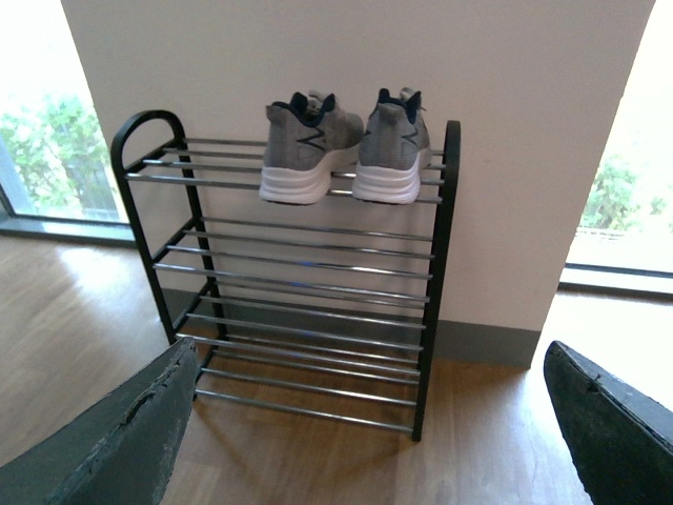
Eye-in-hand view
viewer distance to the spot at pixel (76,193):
151 centimeters
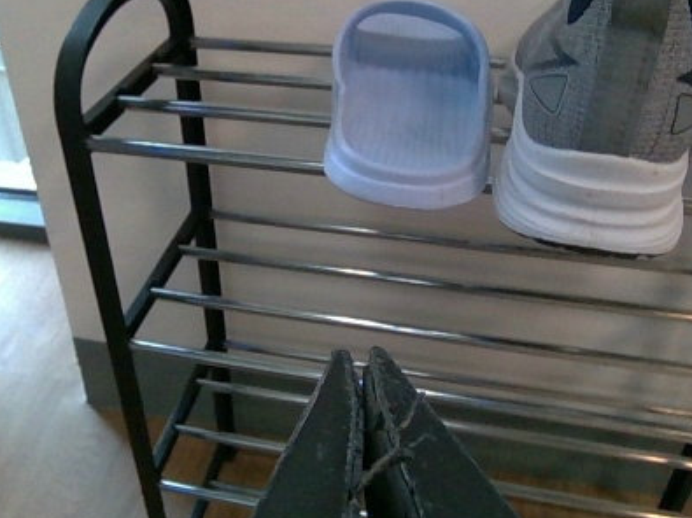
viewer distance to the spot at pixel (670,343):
68 centimeters
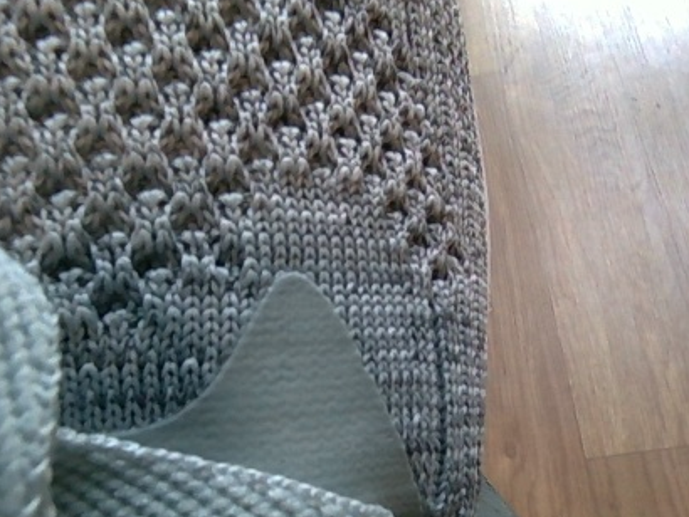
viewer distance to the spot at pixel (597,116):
63 centimeters
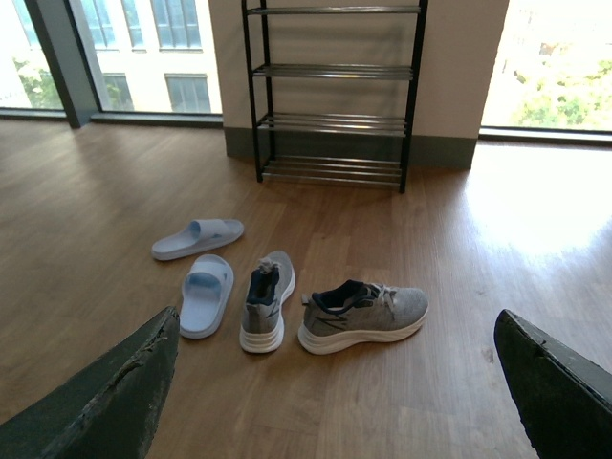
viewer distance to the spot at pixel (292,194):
126 centimeters
